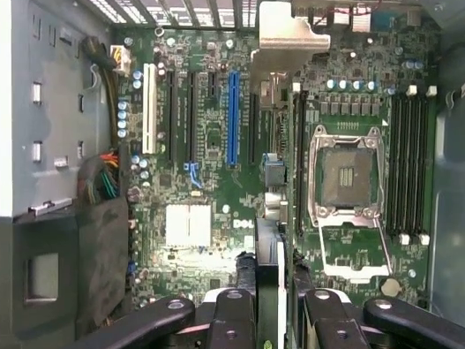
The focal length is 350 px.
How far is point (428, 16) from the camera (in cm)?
33.7
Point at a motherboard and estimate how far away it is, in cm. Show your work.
Pixel: (213, 151)
Edges: (132, 161), (432, 157)
Apparent size = sqrt((432 - 132)**2 + (161 - 157)**2) = 300 px
Physical size ~ 30.2 cm
Distance = focal length * physical size / apparent size = 350 * 30.2 / 300 = 35.2 cm
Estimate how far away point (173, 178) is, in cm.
34.8
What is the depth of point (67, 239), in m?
0.228
